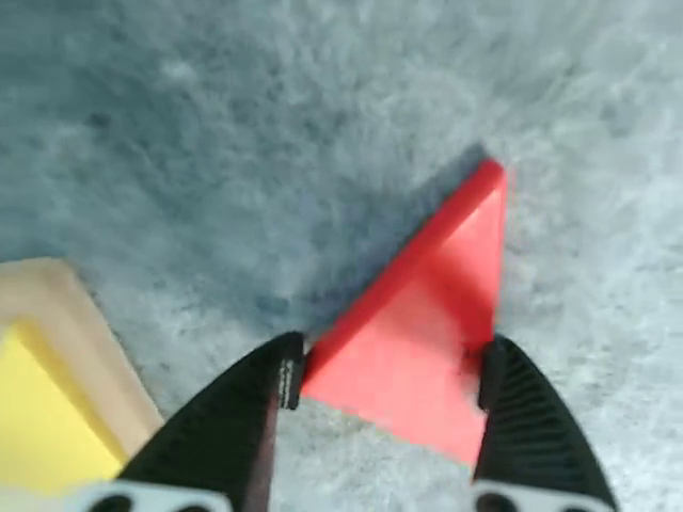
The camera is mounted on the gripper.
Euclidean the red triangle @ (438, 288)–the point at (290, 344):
3.5 cm
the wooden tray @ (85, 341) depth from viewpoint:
11.8 cm
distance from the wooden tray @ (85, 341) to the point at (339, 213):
7.0 cm
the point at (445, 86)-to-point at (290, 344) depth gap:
2.1 cm
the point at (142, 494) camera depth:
7.1 cm
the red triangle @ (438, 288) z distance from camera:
10.2 cm
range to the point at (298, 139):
9.5 cm
